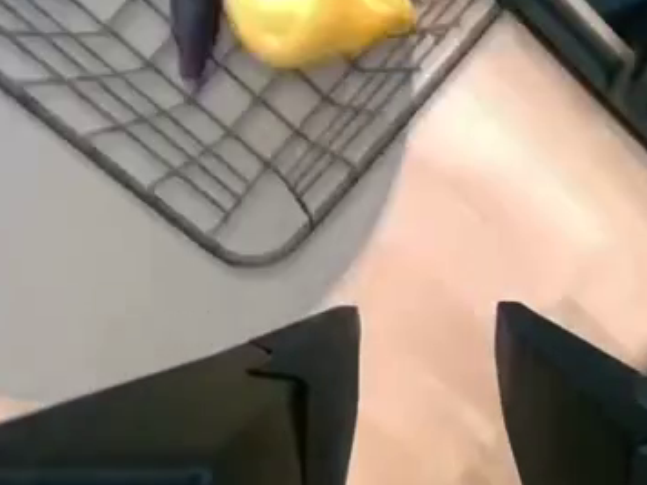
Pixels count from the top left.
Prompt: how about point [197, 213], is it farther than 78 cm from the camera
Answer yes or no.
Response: no

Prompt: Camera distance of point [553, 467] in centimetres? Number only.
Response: 7.7

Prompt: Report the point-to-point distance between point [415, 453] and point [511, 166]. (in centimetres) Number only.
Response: 19.4

